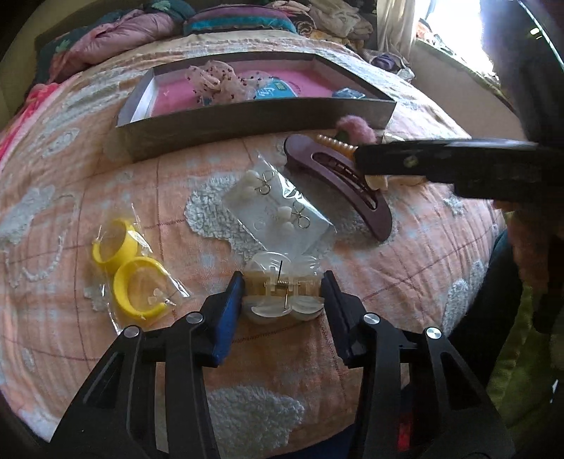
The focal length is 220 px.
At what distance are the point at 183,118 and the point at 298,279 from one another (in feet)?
0.489

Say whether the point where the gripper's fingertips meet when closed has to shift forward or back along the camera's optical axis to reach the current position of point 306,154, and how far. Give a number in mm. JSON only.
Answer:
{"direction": "forward", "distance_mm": 27}

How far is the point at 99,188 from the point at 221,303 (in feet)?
0.509

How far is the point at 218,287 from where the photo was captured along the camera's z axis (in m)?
0.117

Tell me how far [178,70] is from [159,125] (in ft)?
0.732

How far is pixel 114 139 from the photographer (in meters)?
0.175

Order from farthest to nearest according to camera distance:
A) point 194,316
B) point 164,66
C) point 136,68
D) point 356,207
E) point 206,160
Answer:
1. point 136,68
2. point 164,66
3. point 206,160
4. point 356,207
5. point 194,316

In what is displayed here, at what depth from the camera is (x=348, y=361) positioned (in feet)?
0.204

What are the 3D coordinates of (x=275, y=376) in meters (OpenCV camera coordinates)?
(-0.003, 0.082, 0.097)

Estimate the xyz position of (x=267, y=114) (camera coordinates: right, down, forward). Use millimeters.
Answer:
(-13, -97, 175)

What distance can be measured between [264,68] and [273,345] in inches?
15.71

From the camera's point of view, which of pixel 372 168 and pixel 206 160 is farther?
pixel 206 160

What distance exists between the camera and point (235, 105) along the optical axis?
15.5 centimetres

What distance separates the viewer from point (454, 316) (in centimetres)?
13.9

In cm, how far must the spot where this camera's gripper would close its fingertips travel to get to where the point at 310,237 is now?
3.3

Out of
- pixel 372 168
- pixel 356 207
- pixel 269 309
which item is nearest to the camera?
pixel 269 309

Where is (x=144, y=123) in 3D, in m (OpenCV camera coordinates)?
(-0.110, -0.081, 0.135)

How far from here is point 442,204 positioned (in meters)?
0.184

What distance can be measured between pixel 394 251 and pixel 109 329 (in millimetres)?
201

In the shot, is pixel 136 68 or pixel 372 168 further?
pixel 136 68

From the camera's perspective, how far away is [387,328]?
0.068 meters

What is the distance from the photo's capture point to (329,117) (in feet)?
0.653

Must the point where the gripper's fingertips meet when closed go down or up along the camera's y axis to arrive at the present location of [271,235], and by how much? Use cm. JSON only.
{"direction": "up", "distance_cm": 2.8}

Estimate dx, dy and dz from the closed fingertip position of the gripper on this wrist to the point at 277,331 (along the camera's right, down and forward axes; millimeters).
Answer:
(-2, 23, -22)

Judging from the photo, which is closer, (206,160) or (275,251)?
(275,251)

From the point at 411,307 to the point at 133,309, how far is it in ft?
0.582

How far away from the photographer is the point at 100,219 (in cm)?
12.2
